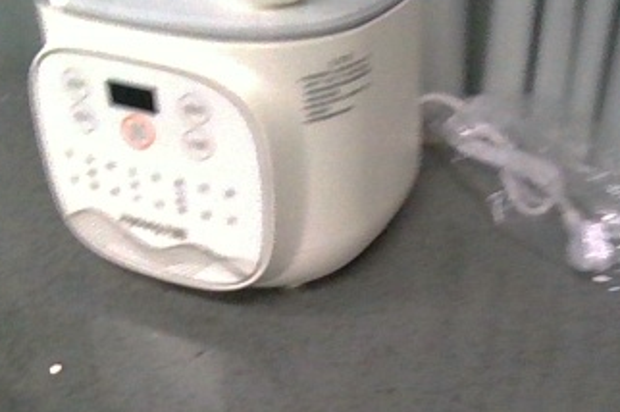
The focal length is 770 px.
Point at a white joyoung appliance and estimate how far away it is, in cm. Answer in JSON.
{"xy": [224, 74], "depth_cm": 40.6}
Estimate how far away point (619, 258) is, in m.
0.56
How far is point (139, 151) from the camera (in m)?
0.44
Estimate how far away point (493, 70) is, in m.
0.63
